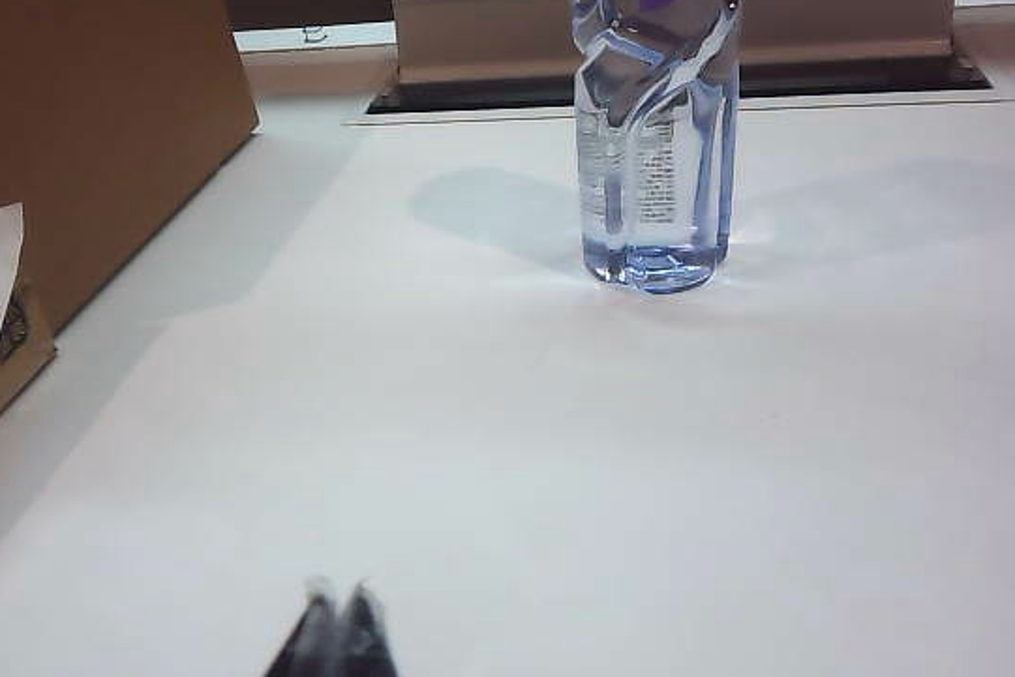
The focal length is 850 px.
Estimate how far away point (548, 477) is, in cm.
28.4
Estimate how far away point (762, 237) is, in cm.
38.4
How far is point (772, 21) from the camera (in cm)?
56.9
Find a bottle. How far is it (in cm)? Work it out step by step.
Position in the image: (651, 109)
Endpoints: (582, 60), (738, 60)
Span in the image = 738 - 582 = 156 px
Actual span ≈ 5.6 cm
Depth = focal length · actual span / span in the image = 850 · 5.6 / 156 = 30.5 cm
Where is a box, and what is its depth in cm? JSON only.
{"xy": [59, 51], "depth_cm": 38.7}
